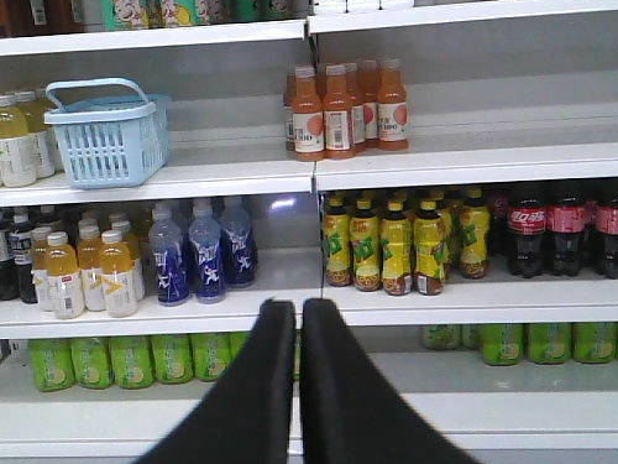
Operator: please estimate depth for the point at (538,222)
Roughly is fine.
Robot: 1.31m
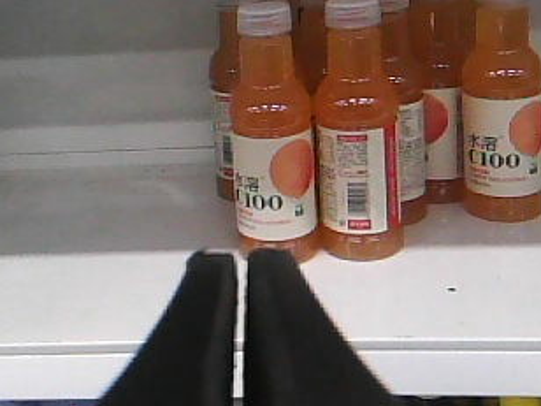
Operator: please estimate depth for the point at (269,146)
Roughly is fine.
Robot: 0.63m
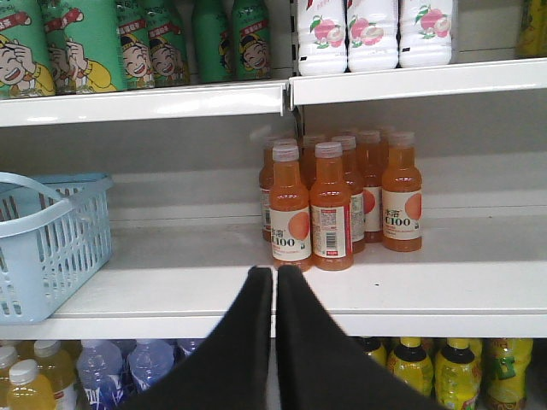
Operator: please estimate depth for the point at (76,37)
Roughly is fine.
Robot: 0.51m
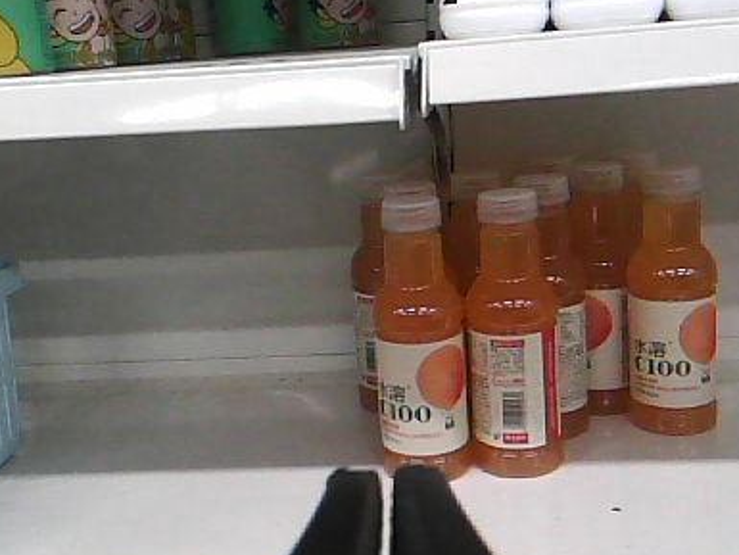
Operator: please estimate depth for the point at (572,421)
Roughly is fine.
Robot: 0.69m
